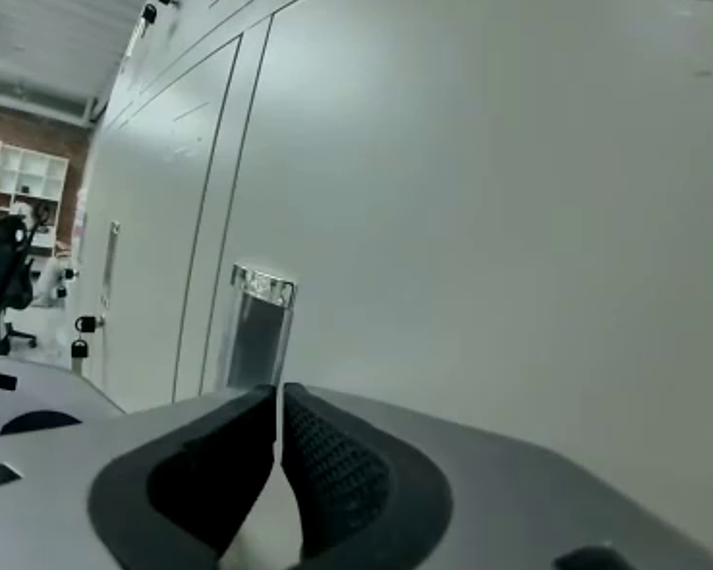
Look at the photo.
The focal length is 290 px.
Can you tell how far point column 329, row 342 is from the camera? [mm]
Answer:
Roughly 104mm.
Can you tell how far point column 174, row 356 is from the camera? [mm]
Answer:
Roughly 169mm.
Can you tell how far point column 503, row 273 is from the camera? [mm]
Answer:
Roughly 76mm.
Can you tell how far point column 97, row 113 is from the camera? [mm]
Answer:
Roughly 2821mm.
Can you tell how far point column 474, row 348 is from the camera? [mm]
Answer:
Roughly 80mm.
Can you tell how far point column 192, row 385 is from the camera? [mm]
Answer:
Roughly 156mm.
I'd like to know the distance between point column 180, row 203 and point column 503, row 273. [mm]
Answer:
Roughly 192mm.
